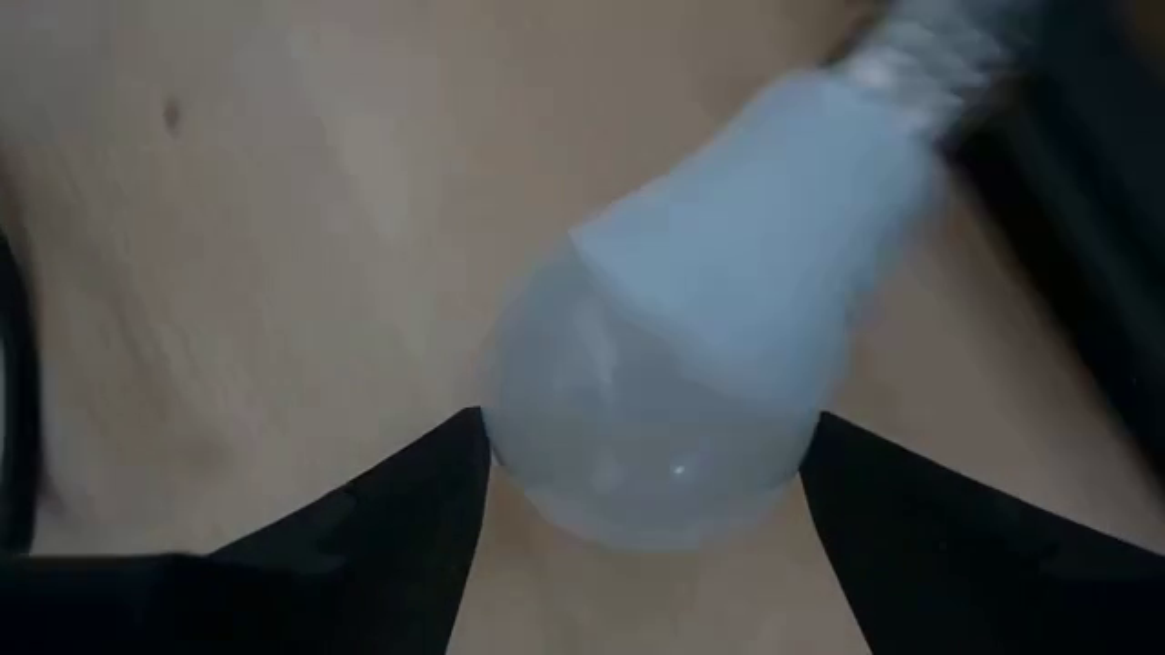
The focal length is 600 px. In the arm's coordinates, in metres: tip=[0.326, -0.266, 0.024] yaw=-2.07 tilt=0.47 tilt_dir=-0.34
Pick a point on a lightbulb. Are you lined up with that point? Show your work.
Lightbulb: at (674, 364)
Spot straight below the gripper: (640, 426)
Gap right in the picture ≈ 0.007 m
Gap up in the picture ≈ 0.013 m
Picture right, in the arm's axes = (cos(yaw), sin(yaw)) = (cos(-2.07), sin(-2.07)) = (-0.479, -0.878)
Picture up, in the arm's axes = (-sin(yaw), cos(yaw)) = (0.878, -0.479)
Move = gap right × picture right + gap up × picture up = 0.007 × (-0.479, -0.878) + 0.013 × (0.878, -0.479) = (0.008, -0.012) m
Goal = tip + move = (0.326, -0.266) + (0.008, -0.012) = (0.334, -0.278) m
Distance to move = √(0.008² + (-0.012)²) = 0.014 m
Lined up (within 0.02 m)? 0.014 < 0.02, so yes
